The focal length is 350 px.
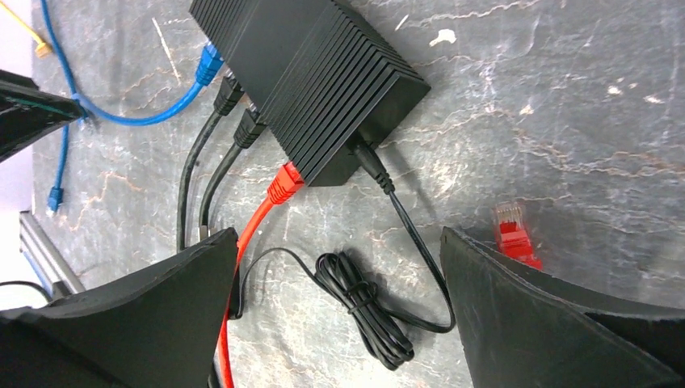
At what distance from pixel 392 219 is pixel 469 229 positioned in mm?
36

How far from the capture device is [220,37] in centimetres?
19.1

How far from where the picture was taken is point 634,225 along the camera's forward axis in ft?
0.38

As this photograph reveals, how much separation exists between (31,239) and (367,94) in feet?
2.25

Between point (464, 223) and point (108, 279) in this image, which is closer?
point (464, 223)

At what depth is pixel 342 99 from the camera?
146mm

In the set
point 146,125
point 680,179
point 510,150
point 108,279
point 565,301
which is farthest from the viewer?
point 108,279

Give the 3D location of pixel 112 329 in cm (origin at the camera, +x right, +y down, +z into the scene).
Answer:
(-4.5, 2.7, 6.9)

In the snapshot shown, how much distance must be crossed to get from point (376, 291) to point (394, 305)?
0.45 inches

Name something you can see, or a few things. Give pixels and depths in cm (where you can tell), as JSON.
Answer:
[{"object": "black switch", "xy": [310, 76], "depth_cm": 15.5}, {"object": "bundled black power cord", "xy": [363, 307]}, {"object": "loose red plug", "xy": [513, 230], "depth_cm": 13.4}, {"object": "blue plug", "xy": [208, 63], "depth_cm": 22.2}]

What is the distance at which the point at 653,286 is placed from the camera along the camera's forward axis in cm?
11.3

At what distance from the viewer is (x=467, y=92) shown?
14.3 cm

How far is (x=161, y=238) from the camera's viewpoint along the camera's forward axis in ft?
1.01

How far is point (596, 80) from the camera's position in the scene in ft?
0.39

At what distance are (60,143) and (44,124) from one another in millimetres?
261

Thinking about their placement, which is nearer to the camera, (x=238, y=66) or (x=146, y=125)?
(x=238, y=66)

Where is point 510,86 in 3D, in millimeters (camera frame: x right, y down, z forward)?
(65, -42, 133)

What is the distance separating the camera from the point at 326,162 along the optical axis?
15.4 centimetres
